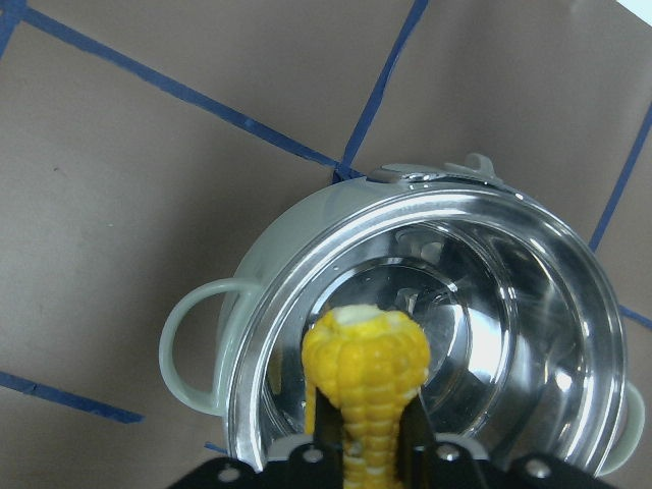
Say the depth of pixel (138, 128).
33.0 centimetres
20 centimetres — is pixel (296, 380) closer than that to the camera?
nope
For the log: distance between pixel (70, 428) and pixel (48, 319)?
8.4 centimetres
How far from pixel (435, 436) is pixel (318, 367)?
3.8 centimetres
